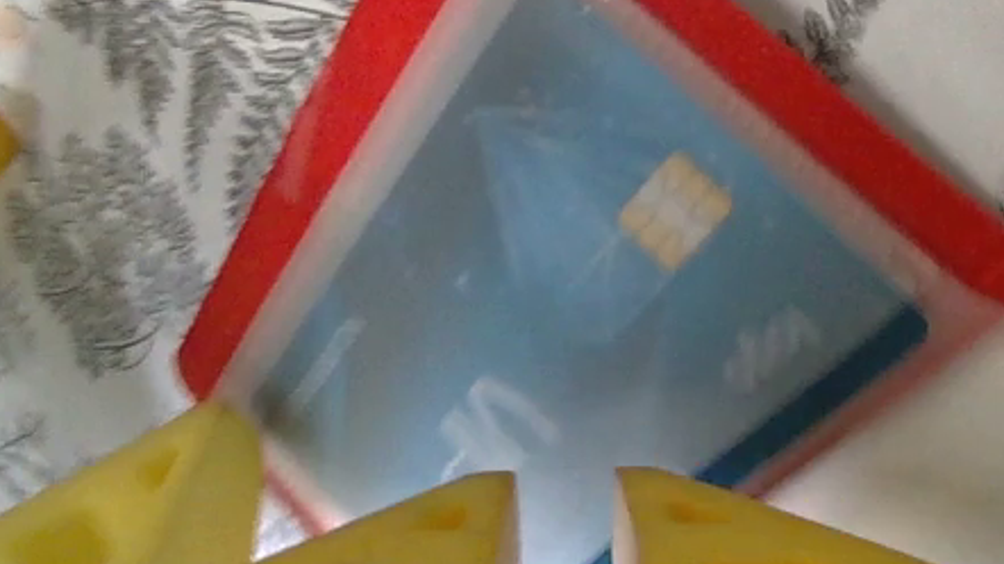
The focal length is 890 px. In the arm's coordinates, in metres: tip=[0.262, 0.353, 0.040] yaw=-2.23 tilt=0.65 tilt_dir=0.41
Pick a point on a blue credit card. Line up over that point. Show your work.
Blue credit card: pixel (587, 287)
Where the gripper would land: (628, 464)
Offset right in the image ≈ -0.005 m
Offset up in the image ≈ 0.021 m
Image right, in the arm's axes = (cos(yaw), sin(yaw)) = (cos(-2.23), sin(-2.23)) = (-0.612, -0.790)
Image up, in the arm's axes = (-sin(yaw), cos(yaw)) = (0.790, -0.612)
Move = offset right * image right + offset up * image up = -0.005 * (-0.612, -0.790) + 0.021 * (0.790, -0.612) = (0.020, -0.009) m
New position = tip + move = (0.262, 0.353) + (0.020, -0.009) = (0.282, 0.344) m
Length of the move = sqrt(0.020^2 + (-0.009)^2) = 0.022 m
Lined up before moving (within 0.02 m)? 0.022 >= 0.02, so no
